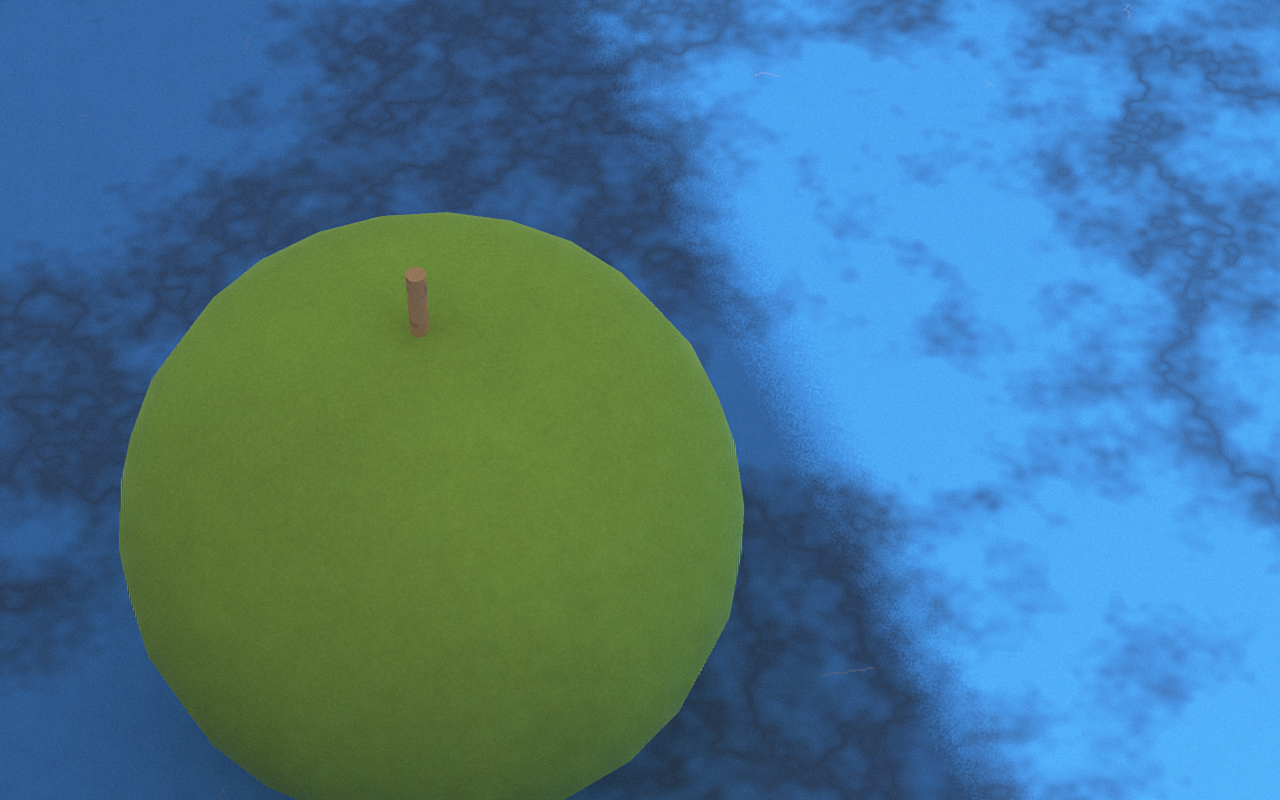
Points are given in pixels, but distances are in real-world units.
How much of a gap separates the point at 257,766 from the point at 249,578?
0.102 feet

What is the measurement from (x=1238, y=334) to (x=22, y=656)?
0.195m

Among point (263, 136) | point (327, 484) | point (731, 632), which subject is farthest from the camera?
point (263, 136)

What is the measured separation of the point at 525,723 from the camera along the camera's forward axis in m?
0.371

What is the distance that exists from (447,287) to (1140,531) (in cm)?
12.7

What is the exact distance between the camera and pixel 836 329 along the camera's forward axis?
47.6cm

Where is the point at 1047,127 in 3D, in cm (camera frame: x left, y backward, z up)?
(-6.9, -50.5, 4.6)

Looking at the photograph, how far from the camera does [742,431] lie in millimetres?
462

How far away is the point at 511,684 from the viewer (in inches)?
14.45

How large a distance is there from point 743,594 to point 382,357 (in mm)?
93

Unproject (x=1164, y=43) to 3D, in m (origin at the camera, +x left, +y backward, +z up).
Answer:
(-0.091, -0.519, 0.062)

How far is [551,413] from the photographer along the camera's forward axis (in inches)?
14.52

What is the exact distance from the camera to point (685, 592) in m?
0.379

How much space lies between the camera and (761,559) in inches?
17.57

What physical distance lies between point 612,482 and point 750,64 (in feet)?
0.530

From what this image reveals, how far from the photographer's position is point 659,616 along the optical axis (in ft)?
1.234

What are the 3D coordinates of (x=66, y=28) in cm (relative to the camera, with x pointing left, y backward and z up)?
(9.9, -51.9, 6.4)

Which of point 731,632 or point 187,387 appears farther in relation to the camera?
point 731,632

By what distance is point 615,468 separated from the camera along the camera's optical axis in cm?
37.0

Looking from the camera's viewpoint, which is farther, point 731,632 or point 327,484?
point 731,632

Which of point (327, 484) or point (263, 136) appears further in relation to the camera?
point (263, 136)

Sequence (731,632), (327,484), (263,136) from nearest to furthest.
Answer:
(327,484)
(731,632)
(263,136)

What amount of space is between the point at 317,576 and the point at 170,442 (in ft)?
0.097
